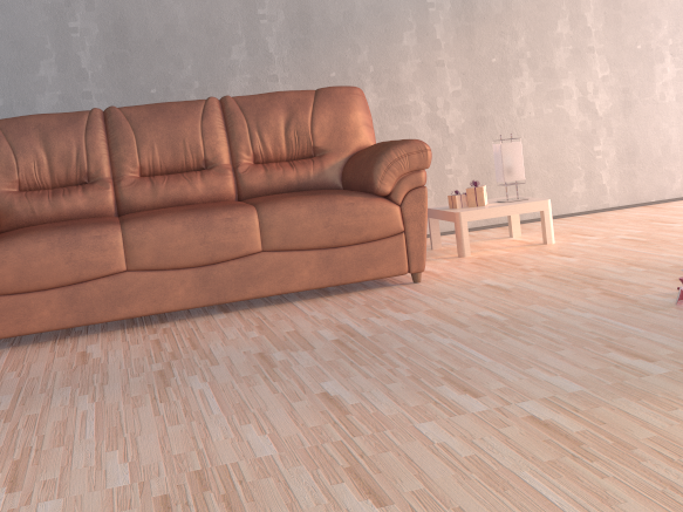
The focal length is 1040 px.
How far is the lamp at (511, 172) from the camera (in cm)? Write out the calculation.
Opposite edges: (511, 137), (517, 199)
Physical span ≈ 34.9 cm
Span in the image = sqrt((517 - 511)^2 + (199 - 137)^2) = 62 px
Depth = focal length * physical span / span in the image = 1040 * 34.9 / 62 = 585.4 cm
